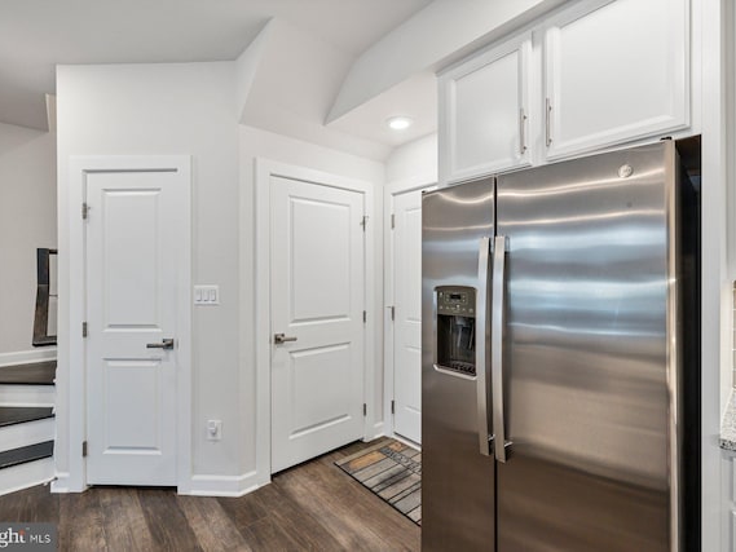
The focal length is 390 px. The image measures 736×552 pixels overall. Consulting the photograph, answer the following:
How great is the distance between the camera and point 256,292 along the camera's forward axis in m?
2.51

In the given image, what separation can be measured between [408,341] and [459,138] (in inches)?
67.2

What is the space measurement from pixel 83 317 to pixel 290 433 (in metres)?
1.48

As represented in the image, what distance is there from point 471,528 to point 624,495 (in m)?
0.61

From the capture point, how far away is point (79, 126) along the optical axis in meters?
2.46

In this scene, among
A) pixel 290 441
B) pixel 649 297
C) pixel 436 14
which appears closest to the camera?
pixel 649 297

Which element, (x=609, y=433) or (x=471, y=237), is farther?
(x=471, y=237)

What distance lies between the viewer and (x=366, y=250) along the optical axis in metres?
3.07

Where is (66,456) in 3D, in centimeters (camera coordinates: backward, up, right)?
(-245, -110, -183)

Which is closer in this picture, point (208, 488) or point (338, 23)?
point (338, 23)

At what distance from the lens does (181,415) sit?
243 centimetres

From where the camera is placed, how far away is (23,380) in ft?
9.45

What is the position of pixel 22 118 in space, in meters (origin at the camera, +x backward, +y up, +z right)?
(-3.37, 1.32, -2.88)

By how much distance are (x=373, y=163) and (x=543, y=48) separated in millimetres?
1806

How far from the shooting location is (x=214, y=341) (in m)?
2.44

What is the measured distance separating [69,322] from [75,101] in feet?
4.43

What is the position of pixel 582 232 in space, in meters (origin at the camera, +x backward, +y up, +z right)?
(-1.16, 0.13, 0.65)

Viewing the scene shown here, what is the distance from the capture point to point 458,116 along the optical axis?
1732mm

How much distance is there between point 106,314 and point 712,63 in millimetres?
3026

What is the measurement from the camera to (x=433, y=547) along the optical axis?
161 centimetres

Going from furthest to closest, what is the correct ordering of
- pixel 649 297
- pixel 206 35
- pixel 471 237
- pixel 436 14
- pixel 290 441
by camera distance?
pixel 290 441, pixel 206 35, pixel 436 14, pixel 471 237, pixel 649 297

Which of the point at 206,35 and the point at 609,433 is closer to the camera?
the point at 609,433

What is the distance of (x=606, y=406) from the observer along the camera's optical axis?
1114 mm
